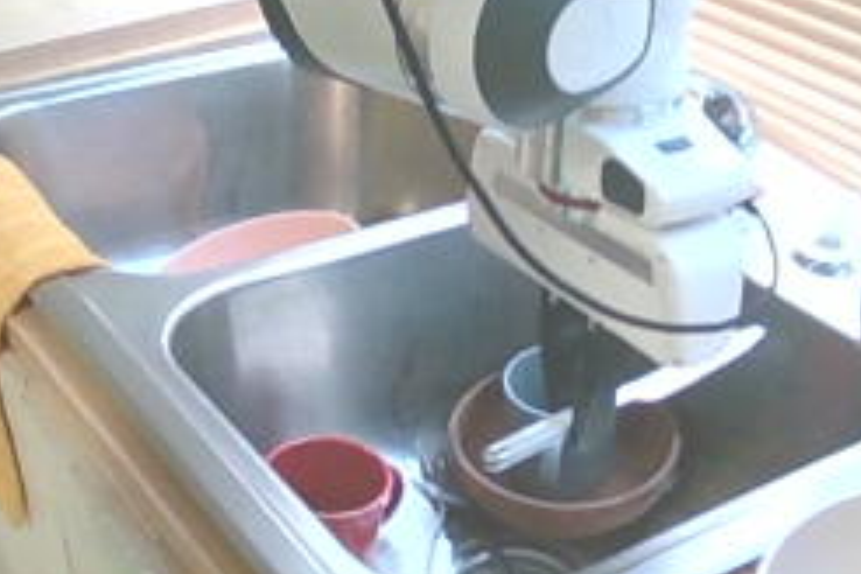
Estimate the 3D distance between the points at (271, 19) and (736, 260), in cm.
25.6
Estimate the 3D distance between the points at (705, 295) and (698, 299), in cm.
0.5
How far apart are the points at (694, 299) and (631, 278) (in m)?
0.041
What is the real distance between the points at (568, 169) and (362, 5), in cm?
13.7
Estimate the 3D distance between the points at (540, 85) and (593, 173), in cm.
9.7
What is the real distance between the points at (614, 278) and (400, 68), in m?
0.172
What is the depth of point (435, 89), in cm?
60.7
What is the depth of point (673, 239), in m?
0.671
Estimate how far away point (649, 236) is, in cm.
67.3
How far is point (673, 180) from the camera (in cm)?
66.4
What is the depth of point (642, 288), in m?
0.703
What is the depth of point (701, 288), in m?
0.680
